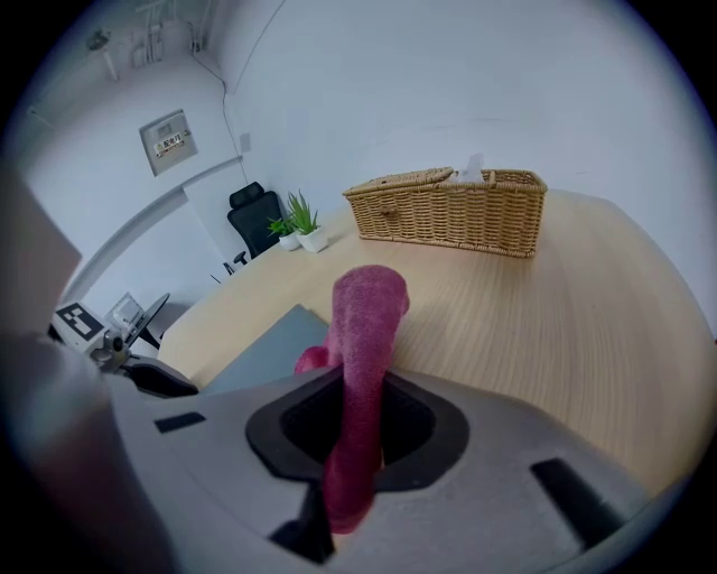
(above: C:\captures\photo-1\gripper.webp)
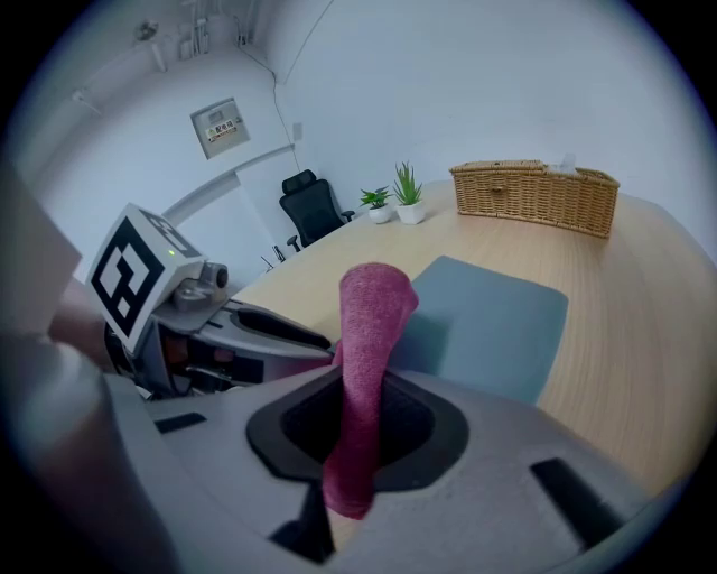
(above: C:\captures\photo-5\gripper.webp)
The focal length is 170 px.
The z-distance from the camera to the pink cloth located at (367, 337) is 9.2 cm.
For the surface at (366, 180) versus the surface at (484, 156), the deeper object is the surface at (366, 180).
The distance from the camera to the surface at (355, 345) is 9.2 cm.
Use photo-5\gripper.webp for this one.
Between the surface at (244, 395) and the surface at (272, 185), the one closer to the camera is the surface at (244, 395).
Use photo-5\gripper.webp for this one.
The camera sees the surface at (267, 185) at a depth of 154.0 cm.
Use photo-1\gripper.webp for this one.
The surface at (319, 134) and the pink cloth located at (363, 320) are 115.9 cm apart.
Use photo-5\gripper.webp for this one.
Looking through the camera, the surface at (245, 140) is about 122.5 cm away.
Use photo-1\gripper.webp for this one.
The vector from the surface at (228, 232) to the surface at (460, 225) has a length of 205.3 cm.
